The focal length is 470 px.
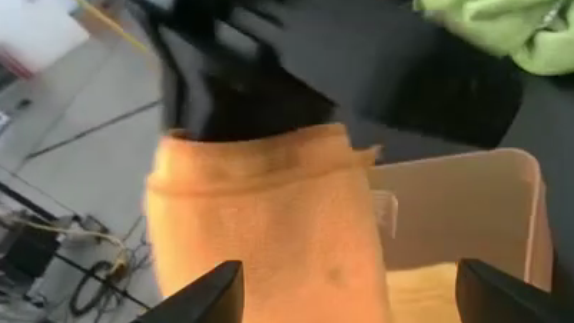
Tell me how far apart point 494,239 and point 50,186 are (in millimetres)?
3977

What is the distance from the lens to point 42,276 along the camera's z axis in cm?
247.9

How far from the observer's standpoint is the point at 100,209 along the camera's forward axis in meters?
2.899

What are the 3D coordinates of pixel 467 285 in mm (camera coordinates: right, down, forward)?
(39, 27, 96)

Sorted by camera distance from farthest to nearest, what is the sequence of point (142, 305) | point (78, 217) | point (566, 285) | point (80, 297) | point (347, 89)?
1. point (78, 217)
2. point (80, 297)
3. point (142, 305)
4. point (566, 285)
5. point (347, 89)

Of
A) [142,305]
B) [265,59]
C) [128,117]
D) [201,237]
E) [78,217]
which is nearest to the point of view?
[265,59]

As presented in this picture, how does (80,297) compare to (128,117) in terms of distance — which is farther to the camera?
(128,117)

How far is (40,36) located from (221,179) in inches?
246.58

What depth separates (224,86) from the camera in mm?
151

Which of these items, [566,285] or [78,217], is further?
[78,217]

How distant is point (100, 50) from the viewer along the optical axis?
5481 millimetres

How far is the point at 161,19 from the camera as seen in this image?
0.505 ft

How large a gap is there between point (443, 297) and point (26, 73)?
20.705ft

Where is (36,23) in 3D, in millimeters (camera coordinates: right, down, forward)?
(-2843, -1558, 5539)

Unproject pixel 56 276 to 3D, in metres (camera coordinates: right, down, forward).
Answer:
(-1.311, 0.659, 2.643)

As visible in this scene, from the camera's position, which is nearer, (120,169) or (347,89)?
(347,89)

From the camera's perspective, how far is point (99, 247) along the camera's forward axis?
254.7 cm

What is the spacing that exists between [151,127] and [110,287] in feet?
4.490

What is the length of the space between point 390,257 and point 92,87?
512.3 centimetres

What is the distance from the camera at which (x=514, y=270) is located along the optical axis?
235 mm

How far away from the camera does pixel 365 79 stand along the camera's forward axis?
0.089 meters

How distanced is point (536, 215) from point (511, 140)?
129mm

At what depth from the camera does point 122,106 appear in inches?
155.80
